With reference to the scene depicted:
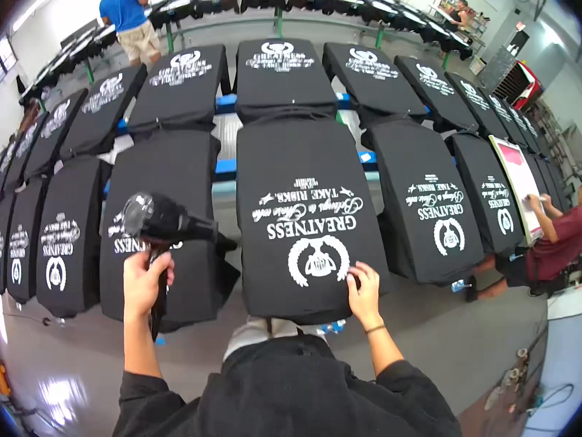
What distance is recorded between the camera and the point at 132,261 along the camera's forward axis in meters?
0.293

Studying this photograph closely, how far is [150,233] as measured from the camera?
0.919 feet

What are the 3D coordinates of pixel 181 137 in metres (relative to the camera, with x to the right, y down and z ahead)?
(-0.397, -0.293, 0.702)

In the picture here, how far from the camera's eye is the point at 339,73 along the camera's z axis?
3.170 ft

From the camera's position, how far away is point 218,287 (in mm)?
616

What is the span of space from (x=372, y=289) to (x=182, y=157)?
701 millimetres

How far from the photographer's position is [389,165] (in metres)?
0.729

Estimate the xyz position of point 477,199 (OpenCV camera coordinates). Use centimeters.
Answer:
(85.0, -8.9, 75.2)

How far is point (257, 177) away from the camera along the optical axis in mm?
666

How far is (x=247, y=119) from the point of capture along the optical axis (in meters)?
0.767

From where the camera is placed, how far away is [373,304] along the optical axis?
1.575 feet

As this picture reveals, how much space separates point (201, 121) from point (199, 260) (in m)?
0.511

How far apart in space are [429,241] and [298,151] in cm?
53.5

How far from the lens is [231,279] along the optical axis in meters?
0.706

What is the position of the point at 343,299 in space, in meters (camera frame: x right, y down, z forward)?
(0.148, 0.224, 0.584)

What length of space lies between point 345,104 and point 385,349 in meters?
0.974
